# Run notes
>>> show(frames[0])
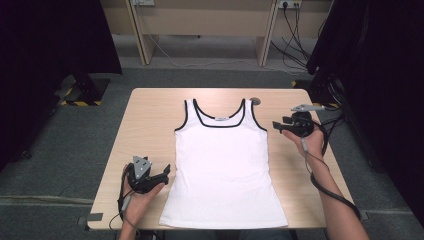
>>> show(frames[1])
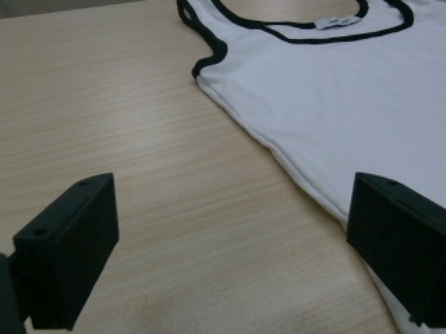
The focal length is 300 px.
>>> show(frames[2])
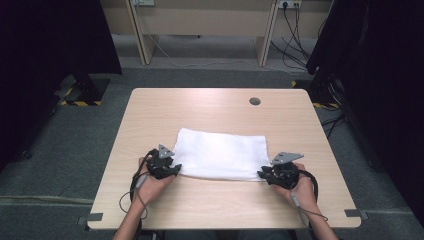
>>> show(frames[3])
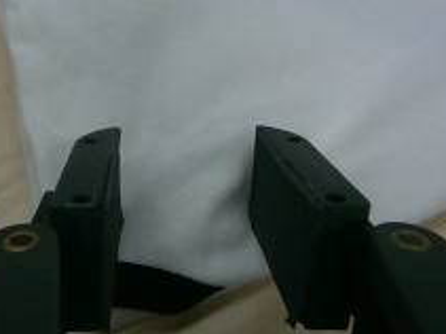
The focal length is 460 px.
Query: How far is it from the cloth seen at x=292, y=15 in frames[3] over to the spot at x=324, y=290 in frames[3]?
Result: ~0.083 m
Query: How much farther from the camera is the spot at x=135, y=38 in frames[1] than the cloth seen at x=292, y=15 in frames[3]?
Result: 0.181 m
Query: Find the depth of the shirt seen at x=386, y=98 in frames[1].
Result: ~0.223 m
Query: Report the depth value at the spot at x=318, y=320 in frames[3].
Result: ~0.082 m
